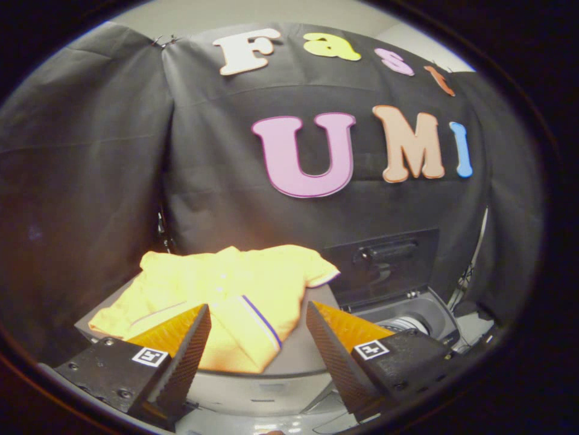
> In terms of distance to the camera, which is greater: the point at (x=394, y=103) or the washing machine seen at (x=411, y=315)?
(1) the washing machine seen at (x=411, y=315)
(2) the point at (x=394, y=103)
(2) the point at (x=394, y=103)
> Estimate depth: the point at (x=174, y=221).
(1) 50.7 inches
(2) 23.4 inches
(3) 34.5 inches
(2) 23.4 inches
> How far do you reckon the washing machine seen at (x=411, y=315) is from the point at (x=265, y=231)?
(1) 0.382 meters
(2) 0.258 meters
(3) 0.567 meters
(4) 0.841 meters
(3) 0.567 meters
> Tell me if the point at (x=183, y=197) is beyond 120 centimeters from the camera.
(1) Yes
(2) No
(2) No
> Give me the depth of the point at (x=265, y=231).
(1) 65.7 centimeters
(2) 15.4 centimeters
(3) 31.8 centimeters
(1) 65.7 centimeters
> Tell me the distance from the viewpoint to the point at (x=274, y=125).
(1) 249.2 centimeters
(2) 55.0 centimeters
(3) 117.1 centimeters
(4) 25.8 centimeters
(2) 55.0 centimeters
